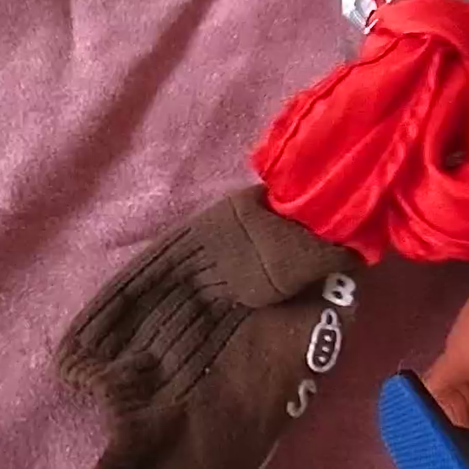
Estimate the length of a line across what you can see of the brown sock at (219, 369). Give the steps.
Actual size ≈ 5.9 cm
Endpoints: (105, 285), (289, 421)
Size in the image = √((289 − 105)² + (421 − 285)²) = 229 px
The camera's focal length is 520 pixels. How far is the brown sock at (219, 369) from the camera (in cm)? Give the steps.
Distance from the camera = focal length × actual size ÷ size in the image = 520 × 5.9 ÷ 229 = 13.4 cm
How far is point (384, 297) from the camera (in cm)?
15.3
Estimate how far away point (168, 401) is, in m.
0.120
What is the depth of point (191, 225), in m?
0.133
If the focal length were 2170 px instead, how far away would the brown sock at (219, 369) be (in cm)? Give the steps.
Distance from the camera = focal length × actual size ÷ size in the image = 2170 × 5.9 ÷ 229 = 55.9 cm
